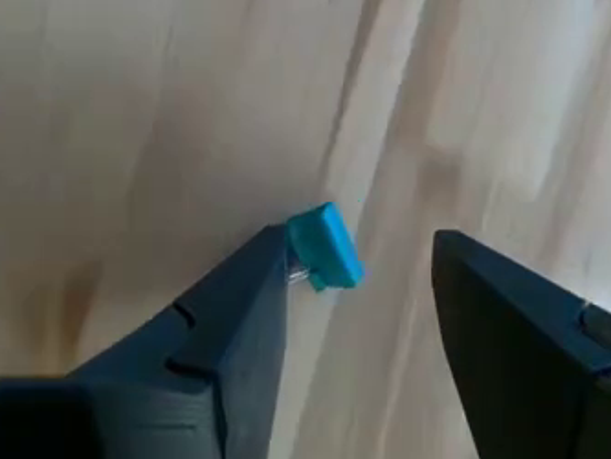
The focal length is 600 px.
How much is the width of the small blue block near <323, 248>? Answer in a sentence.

I'd say 1.1 cm.

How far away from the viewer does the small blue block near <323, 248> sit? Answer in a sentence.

It's roughly 10.8 cm from the lens.

